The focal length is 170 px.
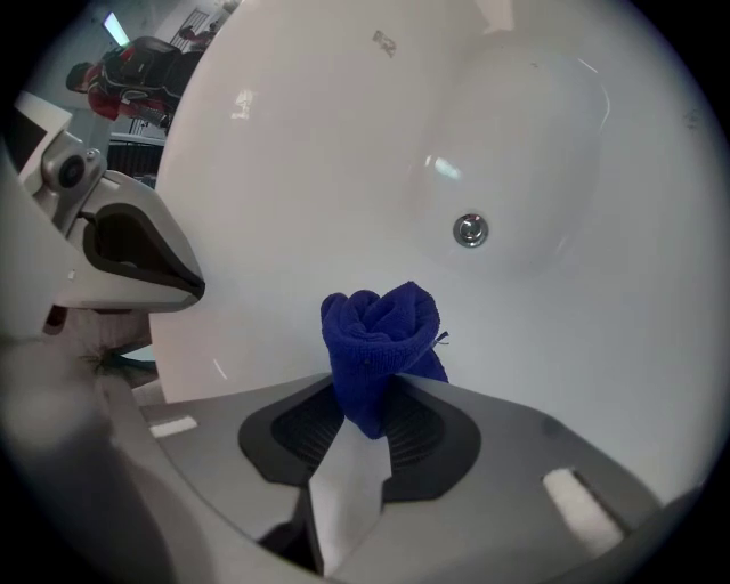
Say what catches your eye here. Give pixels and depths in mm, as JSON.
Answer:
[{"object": "drain", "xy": [470, 232], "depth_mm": 305}, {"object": "cloth", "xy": [379, 343], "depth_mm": 74}]

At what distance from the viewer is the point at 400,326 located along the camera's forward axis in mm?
83

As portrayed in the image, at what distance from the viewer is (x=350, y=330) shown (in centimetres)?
8.2

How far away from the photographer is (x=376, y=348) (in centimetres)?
7.3

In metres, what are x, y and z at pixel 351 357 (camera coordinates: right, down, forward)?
(-0.006, 0.031, 0.074)

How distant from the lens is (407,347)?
2.94 inches

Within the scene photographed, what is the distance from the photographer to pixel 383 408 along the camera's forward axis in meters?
0.091

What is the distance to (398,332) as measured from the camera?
8.1 centimetres

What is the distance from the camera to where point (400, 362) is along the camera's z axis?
7.5 centimetres

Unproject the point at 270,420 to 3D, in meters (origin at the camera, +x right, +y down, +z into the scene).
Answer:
(-0.034, 0.048, 0.049)

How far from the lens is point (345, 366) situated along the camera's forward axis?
77 mm
